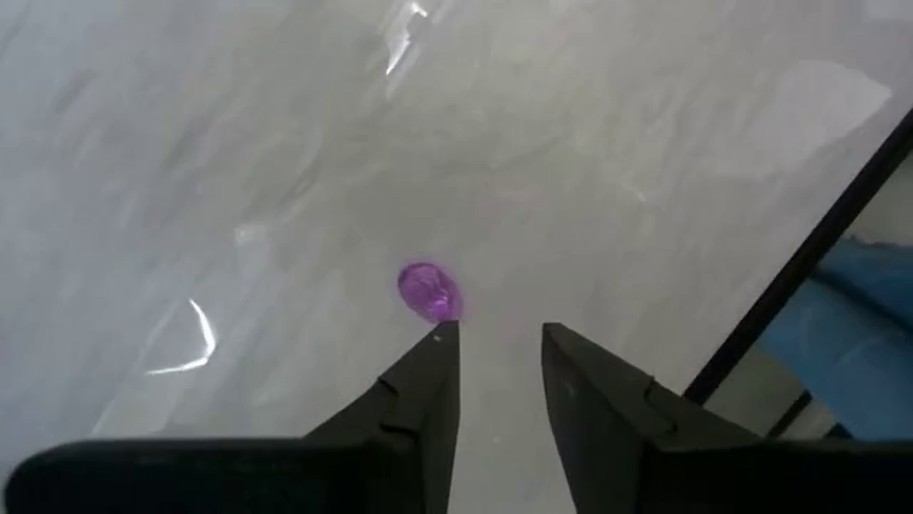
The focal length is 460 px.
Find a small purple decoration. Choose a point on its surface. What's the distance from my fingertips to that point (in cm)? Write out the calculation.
Where the fingertips would meet: at (503, 342), depth ~ 11.0 cm
Small purple decoration: at (430, 291), depth ~ 14.0 cm
Ahead = object depth - fingertip depth = 14.0 - 11.0 = 3.0 cm
Right of the fingertips ~ -1.9 cm
Down from the fingertips ~ -1.0 cm
Straight-line distance = sqrt(ahead**2 + right**2 + down**2) = sqrt(3.0**2 + (-1.9)**2 + (-1.0)**2) = 3.7 cm
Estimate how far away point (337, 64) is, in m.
0.112
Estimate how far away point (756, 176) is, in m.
0.160
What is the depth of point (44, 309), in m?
0.113
